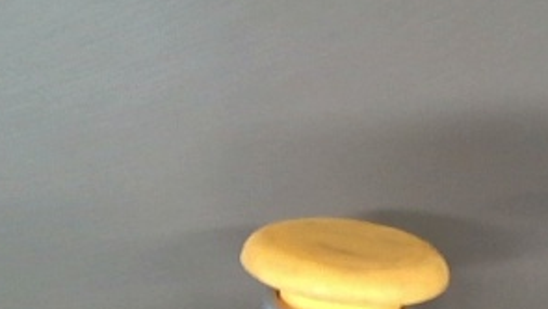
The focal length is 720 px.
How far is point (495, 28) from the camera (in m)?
0.17
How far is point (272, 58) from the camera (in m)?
0.17
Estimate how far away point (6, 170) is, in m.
0.18
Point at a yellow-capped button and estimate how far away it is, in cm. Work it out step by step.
Position in the image: (348, 274)
Edge pixels: (242, 260), (447, 286)
Size in the image = sqrt((447 - 242)^2 + (286 - 260)^2) = 207 px
Real size ≈ 3.8 cm
Depth = focal length * real size / size in the image = 720 * 3.8 / 207 = 13.2 cm
